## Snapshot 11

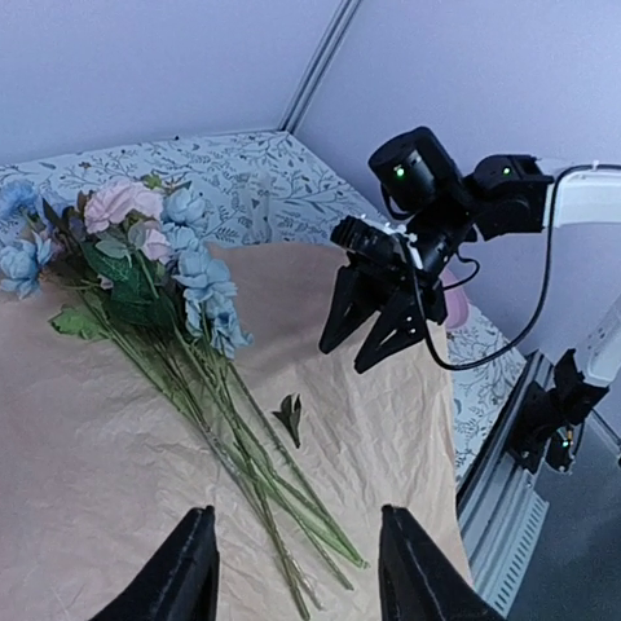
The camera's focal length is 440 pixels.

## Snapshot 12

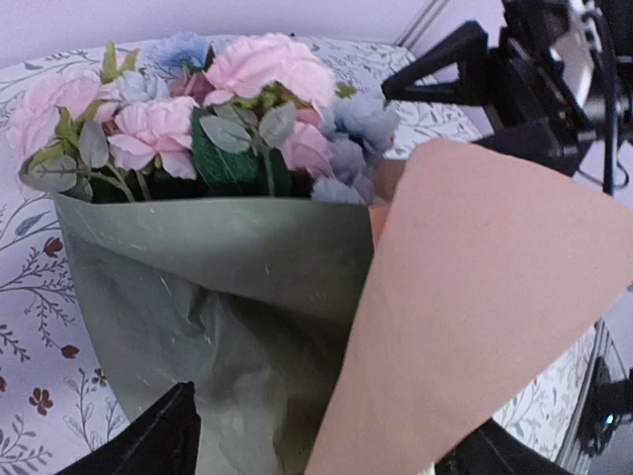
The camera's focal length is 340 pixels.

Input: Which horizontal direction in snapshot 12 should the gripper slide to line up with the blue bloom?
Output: left
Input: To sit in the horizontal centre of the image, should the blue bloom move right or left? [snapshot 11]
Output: right
